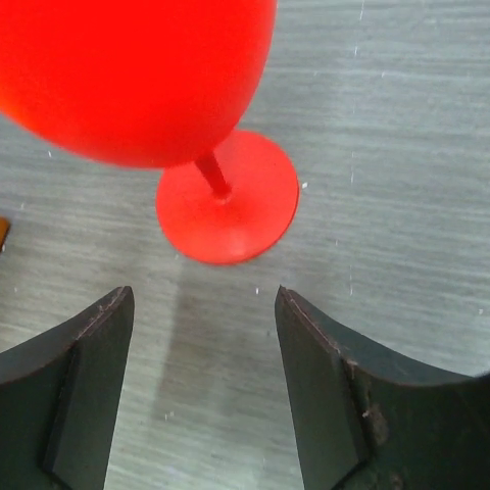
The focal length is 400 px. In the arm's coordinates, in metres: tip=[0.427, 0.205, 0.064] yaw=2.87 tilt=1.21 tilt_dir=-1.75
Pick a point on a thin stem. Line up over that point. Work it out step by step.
Thin stem: pixel (210, 163)
Going straight down, the gripper lands at: (228, 317)
Error right in the picture ≈ 0.002 m
Error up in the picture ≈ 0.059 m
Picture right, in the arm's axes = (cos(yaw), sin(yaw)) = (cos(2.87), sin(2.87)) = (-0.963, 0.268)
Picture up, in the arm's axes = (-sin(yaw), cos(yaw)) = (-0.268, -0.963)
Move = error right × picture right + error up × picture up = 0.002 × (-0.963, 0.268) + 0.059 × (-0.268, -0.963) = (-0.018, -0.056) m
New position = tip + move = (0.427, 0.205) + (-0.018, -0.056) = (0.409, 0.149) m
Distance to move = √((-0.018)² + (-0.056)²) = 0.059 m
Lined up before the move (within 0.02 m)? 0.059 ≥ 0.02, so no
